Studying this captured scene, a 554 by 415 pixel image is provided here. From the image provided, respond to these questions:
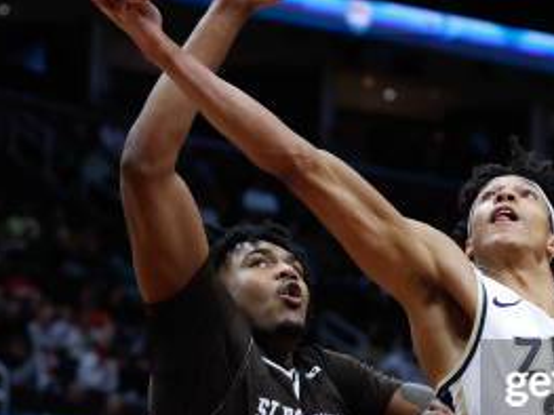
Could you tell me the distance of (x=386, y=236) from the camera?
16.3ft

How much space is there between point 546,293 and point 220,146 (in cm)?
1993

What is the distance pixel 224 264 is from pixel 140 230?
60cm

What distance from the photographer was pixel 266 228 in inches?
221

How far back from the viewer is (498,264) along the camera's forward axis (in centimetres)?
526

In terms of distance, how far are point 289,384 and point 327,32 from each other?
2319 centimetres

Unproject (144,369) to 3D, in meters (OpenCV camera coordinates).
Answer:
(-1.23, 1.51, 17.95)

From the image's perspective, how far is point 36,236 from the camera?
803 inches

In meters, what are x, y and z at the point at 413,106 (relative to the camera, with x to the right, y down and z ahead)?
(2.17, -1.60, 30.42)

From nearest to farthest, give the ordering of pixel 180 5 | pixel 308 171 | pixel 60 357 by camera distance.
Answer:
pixel 308 171 → pixel 60 357 → pixel 180 5

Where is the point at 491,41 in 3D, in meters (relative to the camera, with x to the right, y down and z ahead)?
(3.00, -2.33, 26.84)

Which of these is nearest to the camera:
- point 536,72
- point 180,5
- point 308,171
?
point 308,171

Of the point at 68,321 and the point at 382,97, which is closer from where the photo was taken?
the point at 68,321

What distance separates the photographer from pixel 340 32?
2775 centimetres

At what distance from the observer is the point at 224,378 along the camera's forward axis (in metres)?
5.10

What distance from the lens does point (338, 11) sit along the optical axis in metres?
25.4

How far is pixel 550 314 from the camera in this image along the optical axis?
517 cm

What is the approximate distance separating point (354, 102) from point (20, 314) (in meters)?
13.0

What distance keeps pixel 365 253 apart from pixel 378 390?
776mm

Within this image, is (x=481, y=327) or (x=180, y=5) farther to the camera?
(x=180, y=5)

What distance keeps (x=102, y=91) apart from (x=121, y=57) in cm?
121

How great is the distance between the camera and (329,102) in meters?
28.8

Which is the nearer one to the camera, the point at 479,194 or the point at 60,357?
the point at 479,194
